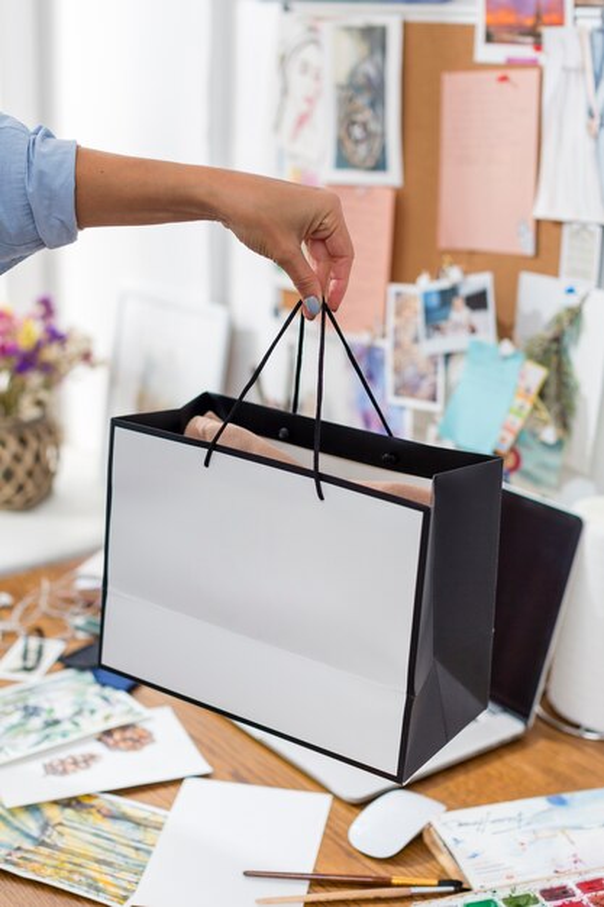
camera-to-laptop distance (m): 1.5
longest side of the laptop (m): 0.3
